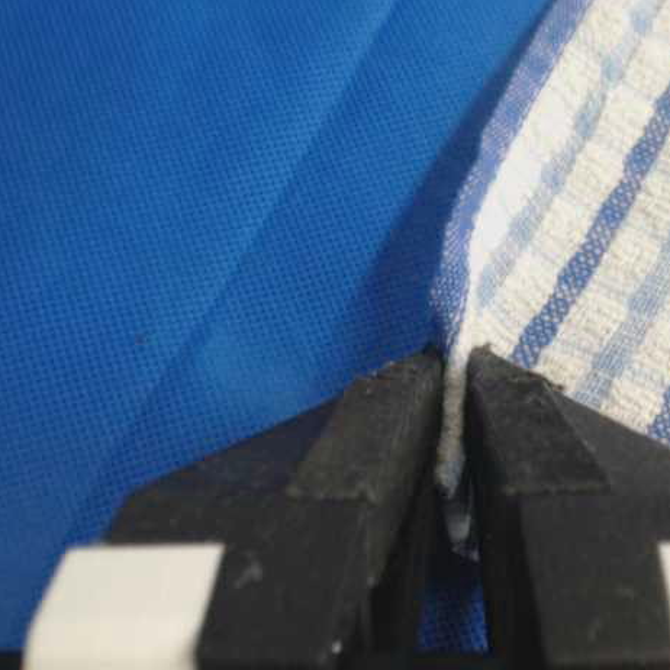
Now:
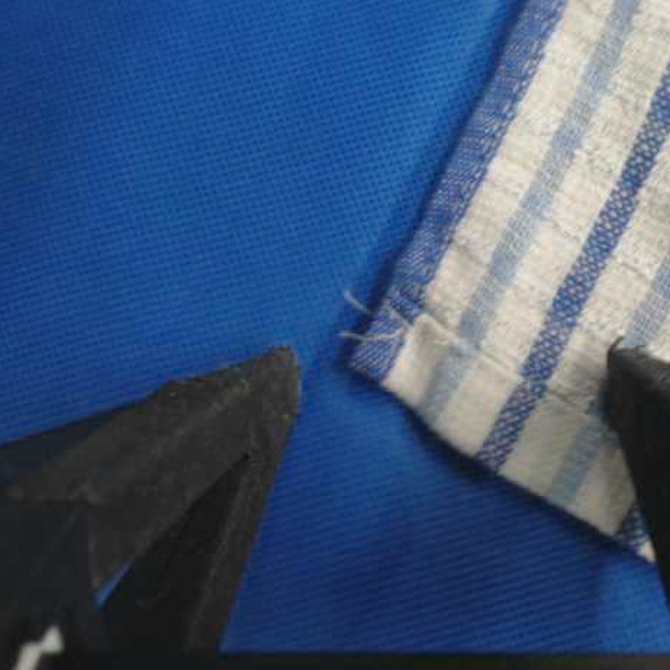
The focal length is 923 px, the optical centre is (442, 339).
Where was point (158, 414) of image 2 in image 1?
on the gripper
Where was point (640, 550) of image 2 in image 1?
moved
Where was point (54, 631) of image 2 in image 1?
on the gripper
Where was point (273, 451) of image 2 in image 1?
on the gripper
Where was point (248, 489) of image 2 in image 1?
on the gripper
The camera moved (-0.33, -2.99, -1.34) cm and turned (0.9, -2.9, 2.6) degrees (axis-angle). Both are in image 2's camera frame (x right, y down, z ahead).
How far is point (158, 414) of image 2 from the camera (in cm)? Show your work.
Same point in image 1: it moves with the camera, so can't triangulate
Depth by eye ~ 12.3 cm
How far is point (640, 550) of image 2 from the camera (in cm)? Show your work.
Same point in image 1: it moved, so can't triangulate
Depth by eye ~ 16.1 cm
